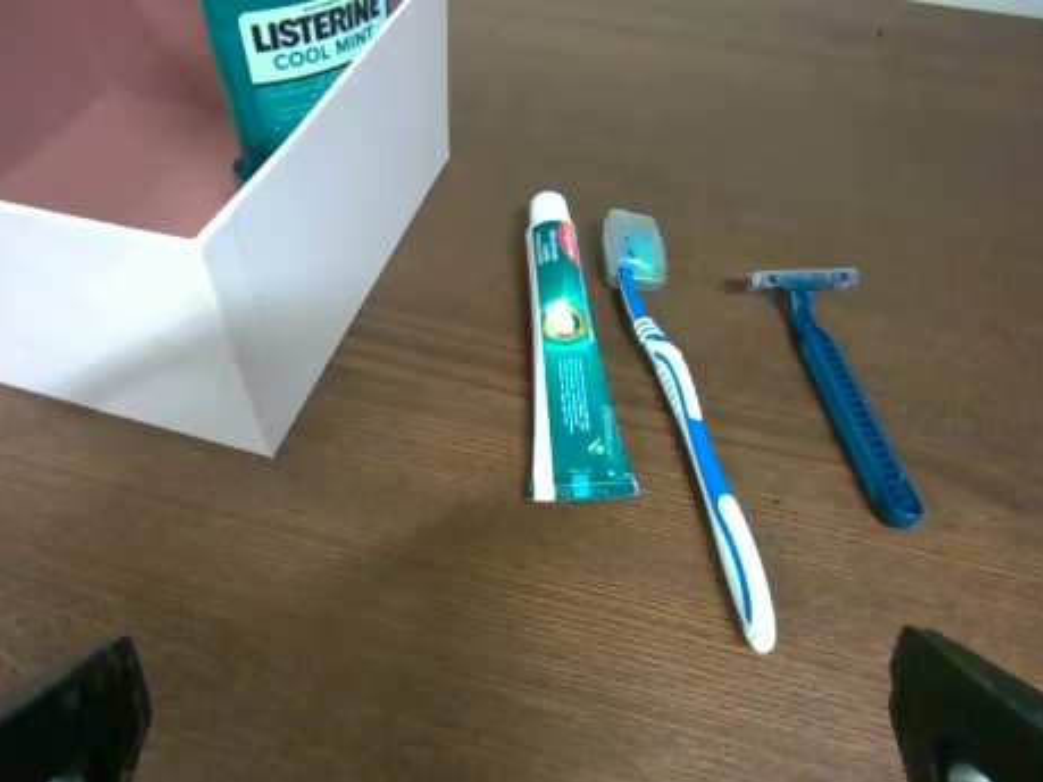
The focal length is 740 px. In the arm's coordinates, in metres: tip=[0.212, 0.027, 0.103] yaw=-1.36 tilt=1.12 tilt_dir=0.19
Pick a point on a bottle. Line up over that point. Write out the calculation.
Bottle: at (287, 42)
Where the gripper would land: below the image
Offset right in the image ≈ -0.075 m
Offset up in the image ≈ 0.227 m
Image right, in the arm's axes = (cos(yaw), sin(yaw)) = (cos(-1.36), sin(-1.36)) = (0.209, -0.978)
Image up, in the arm's axes = (-sin(yaw), cos(yaw)) = (0.978, 0.209)
Move = offset right × image right + offset up × image up = -0.075 × (0.209, -0.978) + 0.227 × (0.978, 0.209) = (0.206, 0.121) m
Goal = tip + move = (0.212, 0.027) + (0.206, 0.121) = (0.418, 0.148) m
Length of the move = √(0.206² + 0.121²) = 0.239 m
Lined up before moving (within 0.02 m)? 0.239 ≥ 0.02, so no
